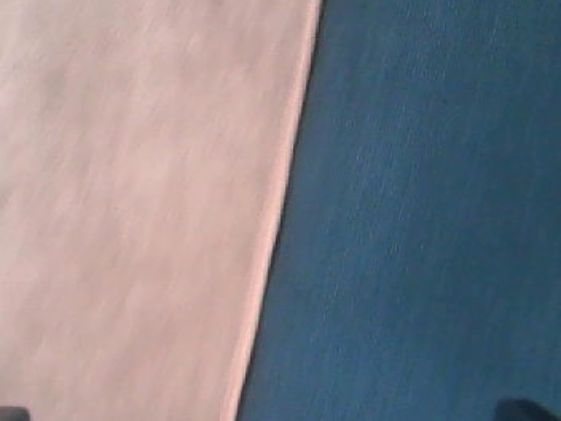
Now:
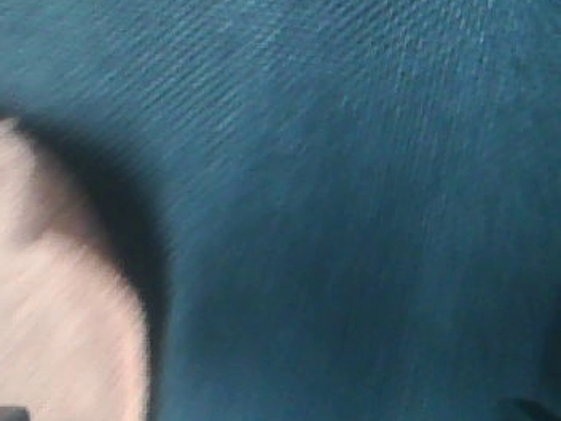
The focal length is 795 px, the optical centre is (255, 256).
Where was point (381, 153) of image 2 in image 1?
out of view
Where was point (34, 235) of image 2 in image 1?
out of view
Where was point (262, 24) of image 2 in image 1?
out of view
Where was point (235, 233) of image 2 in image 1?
out of view
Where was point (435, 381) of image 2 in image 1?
out of view
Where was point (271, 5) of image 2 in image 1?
out of view
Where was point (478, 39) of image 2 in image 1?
out of view
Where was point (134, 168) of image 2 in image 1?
out of view
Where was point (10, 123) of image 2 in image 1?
out of view
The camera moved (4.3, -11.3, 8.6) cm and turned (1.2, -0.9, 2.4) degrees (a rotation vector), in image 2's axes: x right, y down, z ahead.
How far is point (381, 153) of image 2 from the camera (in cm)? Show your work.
Same point in image 1: out of view, so can't triangulate
Depth by eye: about 14.3 cm
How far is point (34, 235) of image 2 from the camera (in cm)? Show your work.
Same point in image 1: out of view, so can't triangulate
Depth by eye: about 16.3 cm
